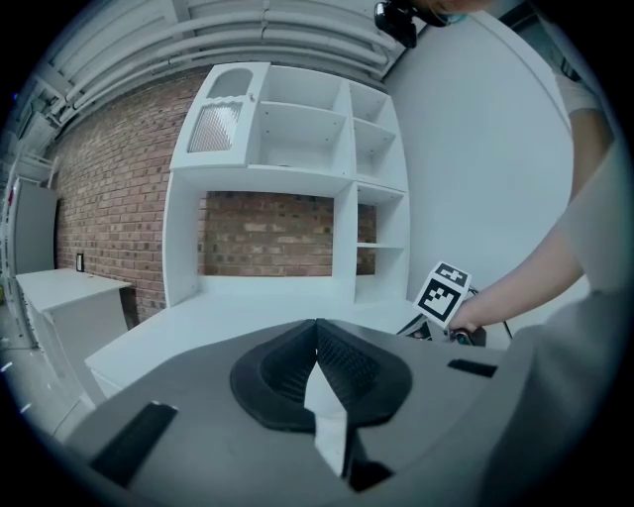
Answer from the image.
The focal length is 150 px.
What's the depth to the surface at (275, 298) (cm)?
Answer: Estimated at 64.7 cm.
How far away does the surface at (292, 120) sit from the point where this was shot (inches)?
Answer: Depth: 22.4 in.
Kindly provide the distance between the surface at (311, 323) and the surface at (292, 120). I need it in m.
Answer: I get 0.819 m.
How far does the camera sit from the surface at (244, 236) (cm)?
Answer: About 75.2 cm.
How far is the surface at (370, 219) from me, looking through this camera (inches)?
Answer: It's roughly 36.3 in from the lens.
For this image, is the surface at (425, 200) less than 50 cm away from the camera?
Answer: No.
